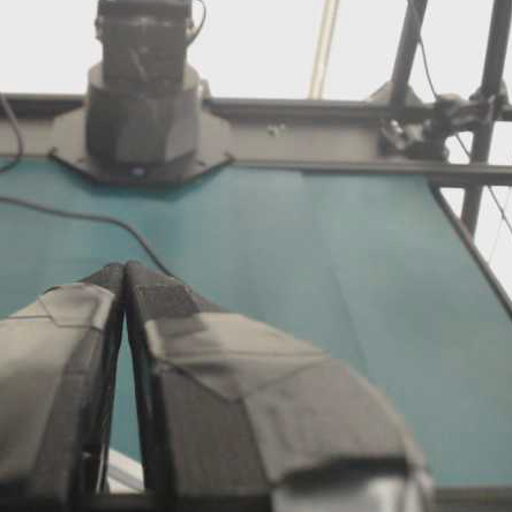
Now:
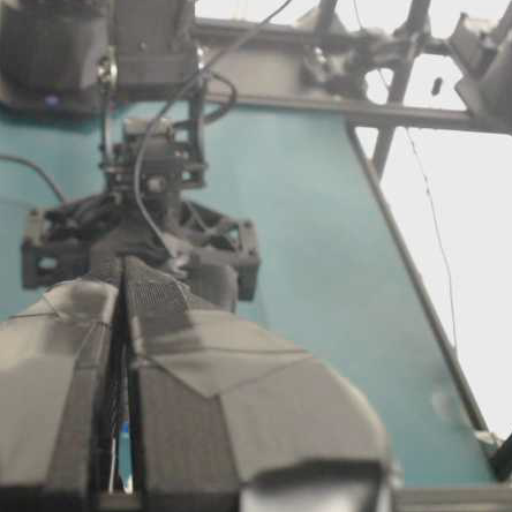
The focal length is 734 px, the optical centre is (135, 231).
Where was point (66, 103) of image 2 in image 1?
[152, 174]
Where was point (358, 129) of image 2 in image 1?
[443, 190]
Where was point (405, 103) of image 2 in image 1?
[489, 162]
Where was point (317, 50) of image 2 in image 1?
[394, 122]
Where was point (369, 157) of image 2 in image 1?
[458, 215]
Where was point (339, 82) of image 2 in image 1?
[419, 148]
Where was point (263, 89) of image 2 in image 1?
[343, 157]
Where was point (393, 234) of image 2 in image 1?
[491, 282]
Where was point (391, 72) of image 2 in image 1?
[471, 134]
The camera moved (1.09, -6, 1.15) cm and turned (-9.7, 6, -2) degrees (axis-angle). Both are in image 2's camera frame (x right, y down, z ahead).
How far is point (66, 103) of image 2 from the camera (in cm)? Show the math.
Same point in image 1: (152, 174)
Lens distortion: small
Corrected for the turn = (152, 174) rotated by (9.7, -6, 2) degrees = (78, 45)
Shift in y = 45 - 103 = -58 px
Pixels from centre = 45 - 231 = -186 px
Depth = (focal length * move down - pixels from centre * move ahead) / shift = (734 * (-6) - (-186) * 1.15) / (-58) = (-4404 - (-213.9)) / (-58) = -4190.1 / (-58) = 72.2 cm
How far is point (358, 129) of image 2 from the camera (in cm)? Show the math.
Same point in image 1: (443, 190)
Lens distortion: small
Corrected for the turn = (443, 190) rotated by (9.7, -6, 2) degrees = (365, 76)
Shift in y = 76 - 129 = -53 px
Pixels from centre = 76 - 231 = -155 px
Depth = (focal length * move down - pixels from centre * move ahead) / shift = (734 * (-6) - (-155) * 1.15) / (-53) = (-4404 - (-178.25)) / (-53) = -4225.75 / (-53) = 79.7 cm
